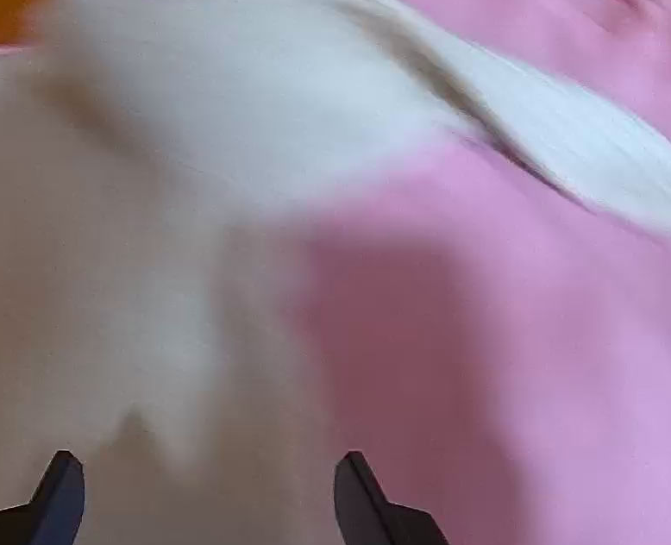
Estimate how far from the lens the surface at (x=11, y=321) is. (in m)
0.169m
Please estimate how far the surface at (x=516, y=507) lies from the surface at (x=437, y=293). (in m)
0.093m
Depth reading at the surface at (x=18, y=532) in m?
0.074m
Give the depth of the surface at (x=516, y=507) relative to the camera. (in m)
0.167m
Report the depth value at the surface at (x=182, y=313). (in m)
0.195m
